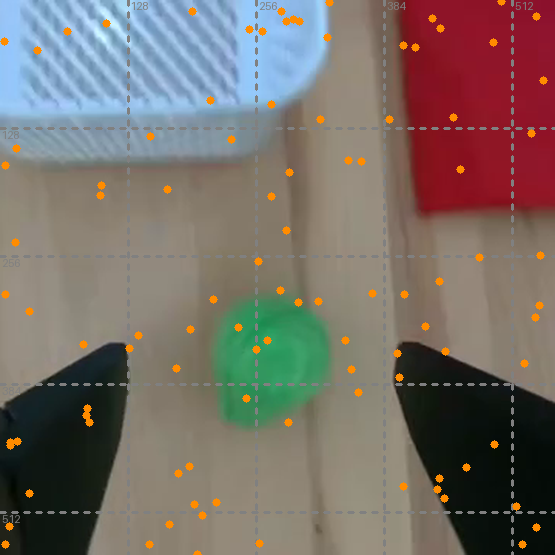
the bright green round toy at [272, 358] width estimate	4.9 centimetres
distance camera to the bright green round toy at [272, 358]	20.1 centimetres
